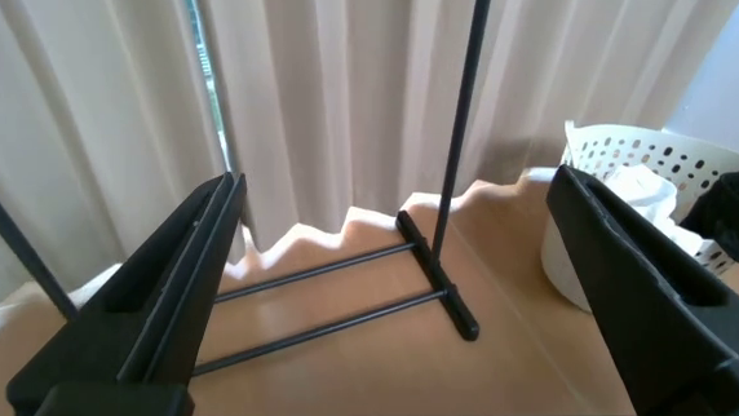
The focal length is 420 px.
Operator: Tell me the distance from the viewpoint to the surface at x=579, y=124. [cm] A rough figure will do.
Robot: 127 centimeters or so.
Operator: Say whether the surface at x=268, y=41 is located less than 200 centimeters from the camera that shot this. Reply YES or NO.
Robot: YES.
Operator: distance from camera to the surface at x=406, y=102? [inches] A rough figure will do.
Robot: 37 inches.
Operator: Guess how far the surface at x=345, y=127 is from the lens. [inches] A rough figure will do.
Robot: Roughly 39 inches.
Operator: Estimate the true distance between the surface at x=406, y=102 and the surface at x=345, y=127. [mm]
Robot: About 153 millimeters apart.
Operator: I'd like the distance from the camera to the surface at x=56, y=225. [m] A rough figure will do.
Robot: 0.86 meters or so.
